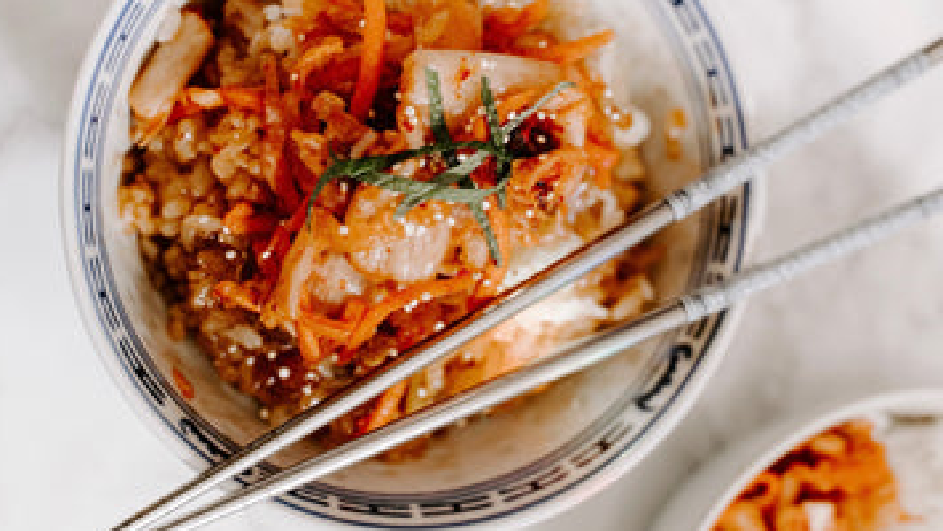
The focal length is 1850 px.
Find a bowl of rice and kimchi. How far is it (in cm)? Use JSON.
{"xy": [399, 165], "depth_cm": 41.1}
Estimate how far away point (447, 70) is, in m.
0.41
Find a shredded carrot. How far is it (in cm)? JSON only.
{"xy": [370, 51], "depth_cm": 42.0}
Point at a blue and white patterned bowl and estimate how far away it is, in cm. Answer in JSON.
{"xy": [646, 65], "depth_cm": 45.7}
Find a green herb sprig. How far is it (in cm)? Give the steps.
Location: (450, 157)
Endpoints: (309, 200), (572, 86)
Size in pixels = sqrt((572 - 309)**2 + (200 - 86)**2) = 287 px
True size ~ 6.4 cm
Distance = focal length * true size / size in pixels = 1850 * 6.4 / 287 = 41.3 cm
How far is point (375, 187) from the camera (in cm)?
41.0
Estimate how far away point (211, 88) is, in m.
0.43
